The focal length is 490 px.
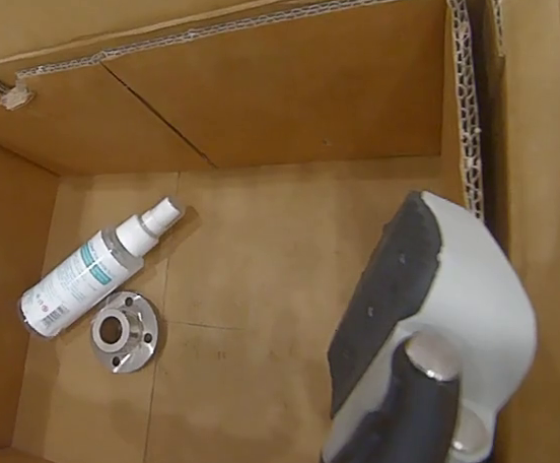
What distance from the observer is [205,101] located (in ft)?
0.808

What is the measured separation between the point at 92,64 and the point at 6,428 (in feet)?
0.914

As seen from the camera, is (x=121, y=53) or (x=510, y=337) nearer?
(x=510, y=337)

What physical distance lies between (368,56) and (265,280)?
0.485 ft

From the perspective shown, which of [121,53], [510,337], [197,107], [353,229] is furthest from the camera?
[353,229]

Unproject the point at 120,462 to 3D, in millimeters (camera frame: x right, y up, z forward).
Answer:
(-105, -155, 310)

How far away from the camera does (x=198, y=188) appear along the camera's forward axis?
339 millimetres

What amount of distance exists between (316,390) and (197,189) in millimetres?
150

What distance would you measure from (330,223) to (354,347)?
203 mm

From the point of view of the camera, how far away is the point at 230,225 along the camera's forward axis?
322 mm

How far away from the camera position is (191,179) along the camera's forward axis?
0.343 meters

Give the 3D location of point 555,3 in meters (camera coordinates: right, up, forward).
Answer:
(0.079, 0.065, 0.156)

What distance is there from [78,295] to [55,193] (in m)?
0.102

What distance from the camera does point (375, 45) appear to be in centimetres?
19.9

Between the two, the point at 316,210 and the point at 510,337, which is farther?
the point at 316,210

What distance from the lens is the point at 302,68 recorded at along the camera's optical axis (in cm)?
21.6

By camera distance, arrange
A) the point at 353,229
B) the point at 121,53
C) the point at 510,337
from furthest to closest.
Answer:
the point at 353,229, the point at 121,53, the point at 510,337

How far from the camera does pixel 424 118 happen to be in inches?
10.14

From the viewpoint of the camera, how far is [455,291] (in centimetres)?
9.2

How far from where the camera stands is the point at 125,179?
357mm

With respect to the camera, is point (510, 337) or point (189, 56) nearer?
point (510, 337)

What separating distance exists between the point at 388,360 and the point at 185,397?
249 mm

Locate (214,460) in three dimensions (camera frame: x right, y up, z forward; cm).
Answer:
(-4.0, -13.7, 29.3)
